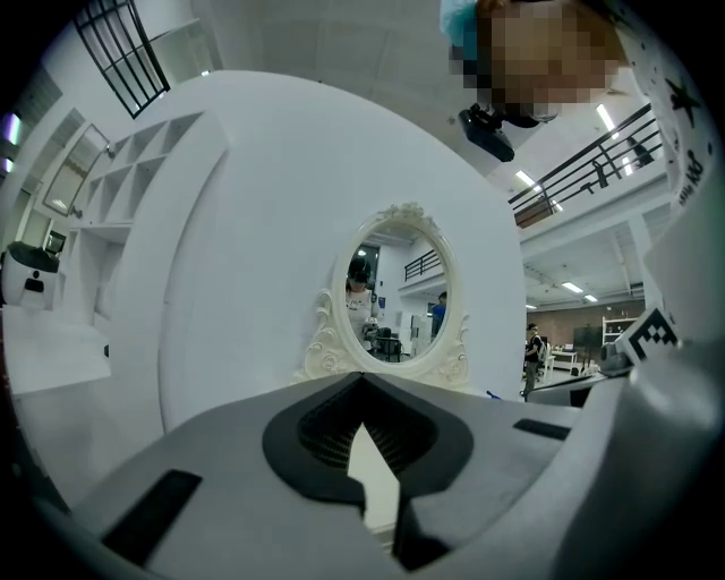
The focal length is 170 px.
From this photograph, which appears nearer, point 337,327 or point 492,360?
point 337,327

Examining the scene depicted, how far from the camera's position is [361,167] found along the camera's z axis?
28.71 inches

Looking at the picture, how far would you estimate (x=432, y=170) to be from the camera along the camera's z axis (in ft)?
2.68

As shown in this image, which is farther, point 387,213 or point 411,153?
point 411,153

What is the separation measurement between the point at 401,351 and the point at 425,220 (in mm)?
558

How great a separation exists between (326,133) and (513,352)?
1.61m

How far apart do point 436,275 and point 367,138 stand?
0.84 m

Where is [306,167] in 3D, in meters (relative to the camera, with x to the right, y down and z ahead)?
(-0.261, -0.585, 0.683)

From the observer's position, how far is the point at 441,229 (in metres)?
0.75

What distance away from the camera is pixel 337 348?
1.828 ft

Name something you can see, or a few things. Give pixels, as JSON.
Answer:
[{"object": "table", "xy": [391, 510]}]

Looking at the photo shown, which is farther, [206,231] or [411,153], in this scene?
[411,153]

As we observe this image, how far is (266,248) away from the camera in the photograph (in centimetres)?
60.2

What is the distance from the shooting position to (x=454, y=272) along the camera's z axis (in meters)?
0.70

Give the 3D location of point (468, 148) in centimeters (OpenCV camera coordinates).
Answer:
(281.5, -377.2, 332.0)

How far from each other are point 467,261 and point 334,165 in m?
0.79

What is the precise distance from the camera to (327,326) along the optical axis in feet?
1.85

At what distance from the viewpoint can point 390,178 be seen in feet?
2.45
